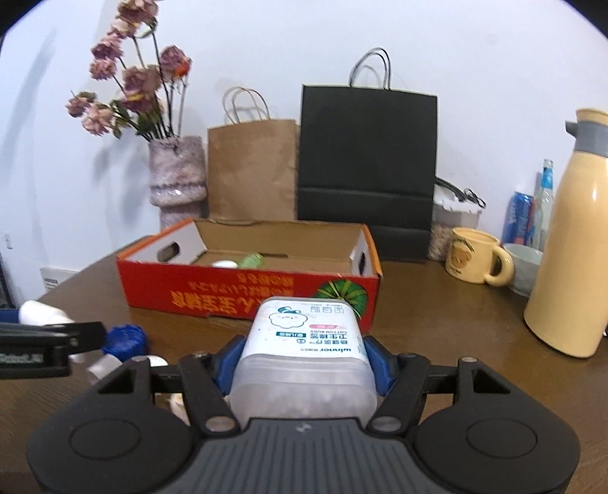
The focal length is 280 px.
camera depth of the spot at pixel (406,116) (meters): 0.42
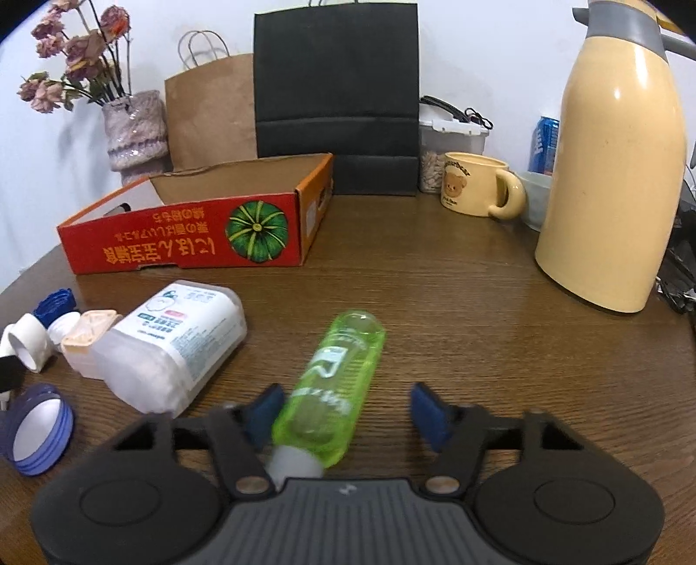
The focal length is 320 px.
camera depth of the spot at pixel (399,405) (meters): 0.17
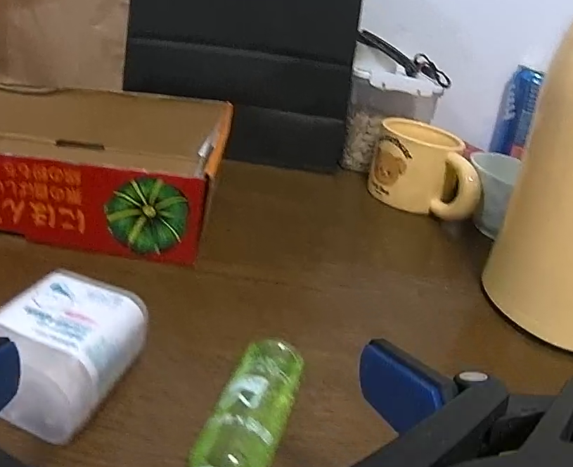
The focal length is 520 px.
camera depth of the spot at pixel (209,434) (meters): 0.21
